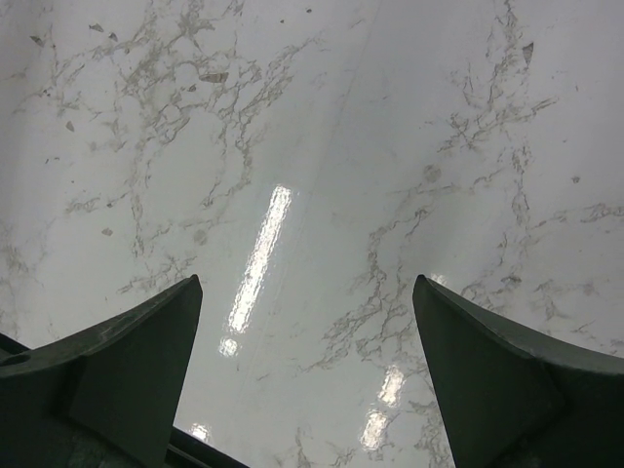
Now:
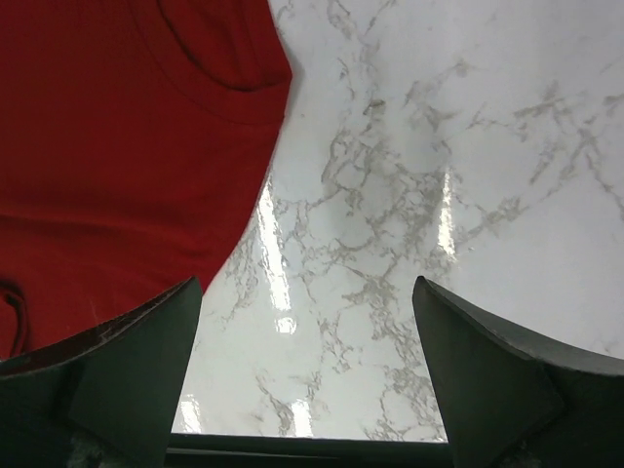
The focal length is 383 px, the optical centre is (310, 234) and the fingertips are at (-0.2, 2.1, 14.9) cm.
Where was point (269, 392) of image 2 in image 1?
[302, 445]
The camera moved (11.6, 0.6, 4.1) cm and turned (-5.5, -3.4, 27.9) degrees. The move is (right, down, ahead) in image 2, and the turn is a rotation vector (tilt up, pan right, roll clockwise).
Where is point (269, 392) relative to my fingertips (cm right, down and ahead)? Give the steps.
In image 1: (302, 445)
Lens distortion: small
Without the rotation = (302, 445) rotated by (5.5, 3.4, -27.9) degrees = (411, 377)
Disparity in x = 411 - 269 = 142 px
Pixels from centre = 411 - 310 = 101 px
Depth = (focal length * move right - pixels from centre * move ahead) / disparity = (383 * 11.6 - 101 * 4.1) / 142 = (4442.8 - 414.1) / 142 = 4028.7 / 142 = 28.4 cm
Right of the camera = (x - centre x) * depth / focal length = (269 - 310) * 28.4 / 383 = -3.0 cm
Down from the camera = (y - centre y) * depth / focal length = (392 - 234) * 28.4 / 383 = 11.7 cm
Offset = (right, down, depth) - fingertips = (-3.0, 11.7, 28.4) - (-0.2, 2.1, 14.9) = (-2.8, 9.6, 13.5) cm
Between the fingers? no
